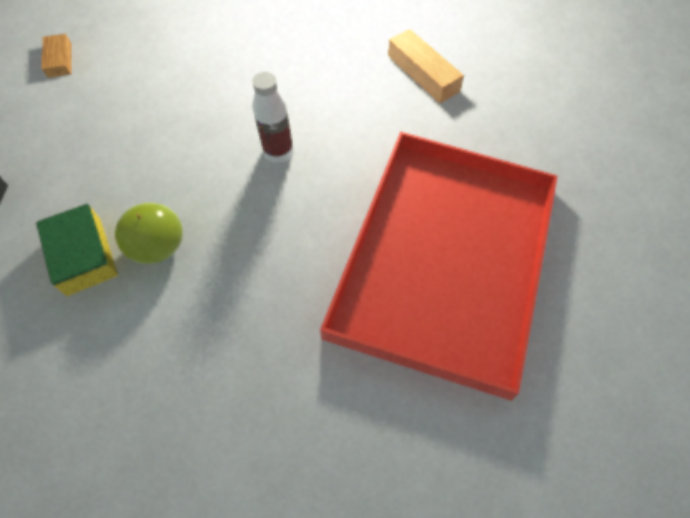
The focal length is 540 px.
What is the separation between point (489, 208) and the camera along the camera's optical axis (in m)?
0.739

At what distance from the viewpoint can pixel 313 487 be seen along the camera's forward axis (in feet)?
1.955

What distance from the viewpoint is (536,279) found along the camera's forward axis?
0.654 m

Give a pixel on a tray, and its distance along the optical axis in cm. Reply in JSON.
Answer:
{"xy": [446, 266], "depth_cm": 70.1}

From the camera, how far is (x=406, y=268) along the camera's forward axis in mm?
702

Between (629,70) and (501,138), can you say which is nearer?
(501,138)

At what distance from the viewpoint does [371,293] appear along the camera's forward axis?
27.07 inches

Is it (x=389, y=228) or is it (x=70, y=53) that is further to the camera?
(x=70, y=53)

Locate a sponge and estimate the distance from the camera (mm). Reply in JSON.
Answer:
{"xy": [75, 249], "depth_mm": 685}

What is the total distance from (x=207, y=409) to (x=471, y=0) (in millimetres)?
818

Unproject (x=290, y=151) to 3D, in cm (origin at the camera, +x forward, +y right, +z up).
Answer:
(77.9, -7.7, 15.6)

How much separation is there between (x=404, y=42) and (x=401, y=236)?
1.140ft

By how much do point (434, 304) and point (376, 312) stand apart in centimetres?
7.4

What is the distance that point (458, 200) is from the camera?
0.747m

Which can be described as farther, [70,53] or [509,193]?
[70,53]

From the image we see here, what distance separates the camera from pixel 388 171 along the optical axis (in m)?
0.744

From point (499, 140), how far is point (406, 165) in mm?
157

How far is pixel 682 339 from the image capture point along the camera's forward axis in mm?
649

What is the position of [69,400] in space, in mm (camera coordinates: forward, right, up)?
(646, -298, -152)

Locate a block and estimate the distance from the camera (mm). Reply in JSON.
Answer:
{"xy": [57, 55], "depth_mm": 862}
